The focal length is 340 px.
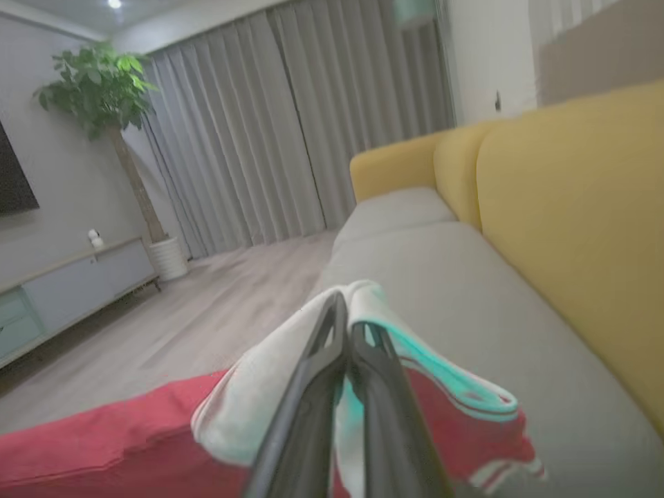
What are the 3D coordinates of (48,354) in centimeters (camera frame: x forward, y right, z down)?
(217.5, -184.1, 68.4)

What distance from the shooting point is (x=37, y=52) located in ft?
8.82

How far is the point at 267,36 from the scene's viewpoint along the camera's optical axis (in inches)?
131.09

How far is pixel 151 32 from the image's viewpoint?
135.94 inches

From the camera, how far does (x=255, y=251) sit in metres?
3.60

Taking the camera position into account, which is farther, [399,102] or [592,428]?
[399,102]

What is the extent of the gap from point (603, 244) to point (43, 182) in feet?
10.58

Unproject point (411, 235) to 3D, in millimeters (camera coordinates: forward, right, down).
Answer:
(1259, 292, -49)

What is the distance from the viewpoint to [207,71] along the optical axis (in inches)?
137.07

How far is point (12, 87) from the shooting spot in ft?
8.00

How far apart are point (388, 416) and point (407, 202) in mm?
2025

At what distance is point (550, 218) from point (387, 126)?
2966 millimetres

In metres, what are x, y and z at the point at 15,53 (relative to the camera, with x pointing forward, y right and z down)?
(2.510, -2.273, -1.406)

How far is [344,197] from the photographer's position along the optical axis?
11.973 feet

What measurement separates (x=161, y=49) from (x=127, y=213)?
167.4 cm

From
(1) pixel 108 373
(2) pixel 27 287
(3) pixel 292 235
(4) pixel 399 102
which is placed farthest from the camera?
(3) pixel 292 235

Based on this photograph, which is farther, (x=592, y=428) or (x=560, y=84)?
(x=560, y=84)

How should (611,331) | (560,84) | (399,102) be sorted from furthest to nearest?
(399,102), (560,84), (611,331)

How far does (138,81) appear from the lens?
3.01 metres

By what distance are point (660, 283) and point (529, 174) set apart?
436 mm

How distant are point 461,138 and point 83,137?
3025 mm

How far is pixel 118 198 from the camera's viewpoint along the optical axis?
3.13m

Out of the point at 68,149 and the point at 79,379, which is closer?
the point at 79,379
